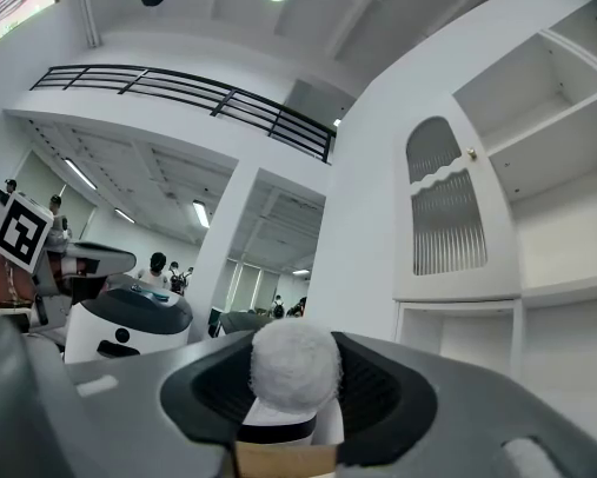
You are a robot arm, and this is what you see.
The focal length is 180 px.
### Tell me if the ball near (293, 366) is beyond 130 millimetres from the camera.
No.

### Tell me if the spot at pixel (376, 283) is beyond 500 millimetres from the camera.
Yes.

### Tell me if the spot at pixel (399, 139) is beyond 1000 millimetres from the camera.
No.

### Tell me if the spot at pixel (272, 371) is beyond 40 millimetres from the camera.
Yes.

